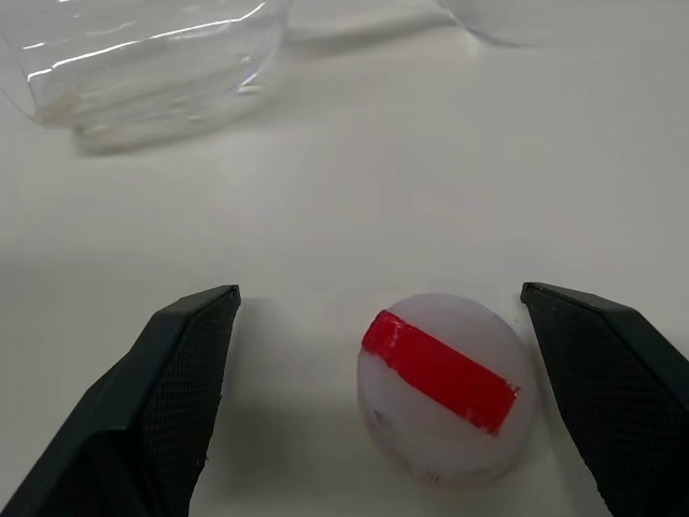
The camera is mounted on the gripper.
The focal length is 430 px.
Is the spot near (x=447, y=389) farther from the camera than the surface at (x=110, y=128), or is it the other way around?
The surface at (x=110, y=128).
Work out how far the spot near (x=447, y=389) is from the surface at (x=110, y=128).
~5.2 inches.
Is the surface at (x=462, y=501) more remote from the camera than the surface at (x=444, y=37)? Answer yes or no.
No.
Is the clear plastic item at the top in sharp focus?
No, it looks somewhat soft and blurry.
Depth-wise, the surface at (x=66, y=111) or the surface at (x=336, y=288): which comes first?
The surface at (x=336, y=288).
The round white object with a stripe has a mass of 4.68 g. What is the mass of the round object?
The round object has a mass of 4.68 g.
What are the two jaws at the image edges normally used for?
Gripping objects
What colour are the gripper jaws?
Black
